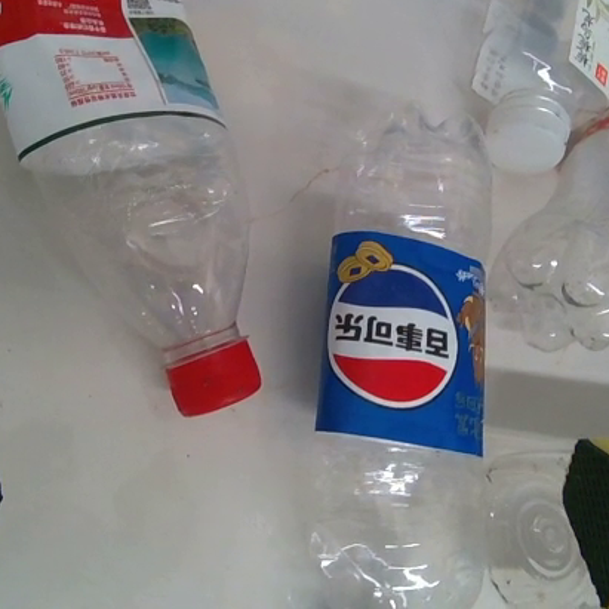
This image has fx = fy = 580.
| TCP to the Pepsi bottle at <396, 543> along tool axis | 6.2 centimeters. |
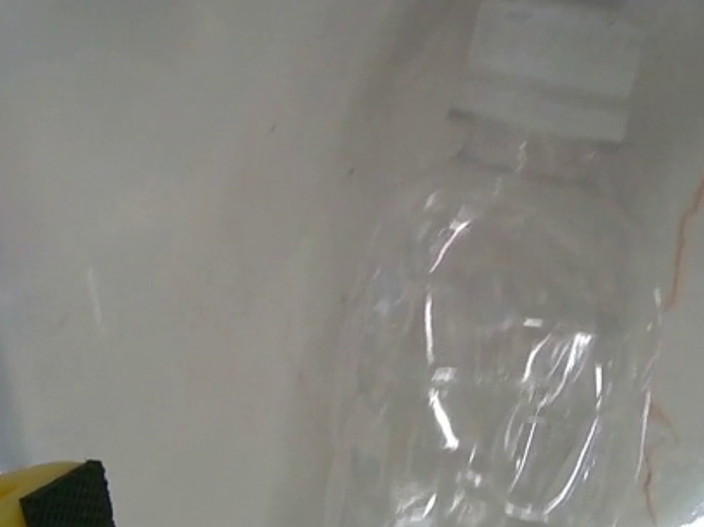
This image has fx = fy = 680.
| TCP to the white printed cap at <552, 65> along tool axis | 4.4 centimeters. |
